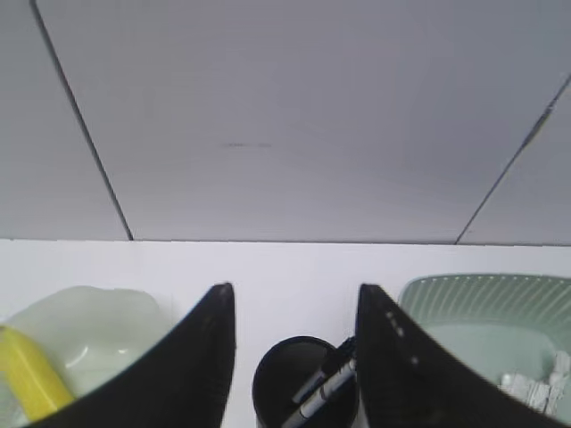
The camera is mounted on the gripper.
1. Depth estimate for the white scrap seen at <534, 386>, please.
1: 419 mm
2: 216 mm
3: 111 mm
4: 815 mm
1: 419 mm
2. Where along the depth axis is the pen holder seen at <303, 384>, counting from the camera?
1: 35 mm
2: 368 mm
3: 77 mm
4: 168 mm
2: 368 mm
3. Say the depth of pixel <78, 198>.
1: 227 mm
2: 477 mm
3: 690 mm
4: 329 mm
2: 477 mm
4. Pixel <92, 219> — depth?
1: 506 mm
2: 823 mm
1: 506 mm
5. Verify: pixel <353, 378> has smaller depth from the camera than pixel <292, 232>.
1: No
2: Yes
2: Yes
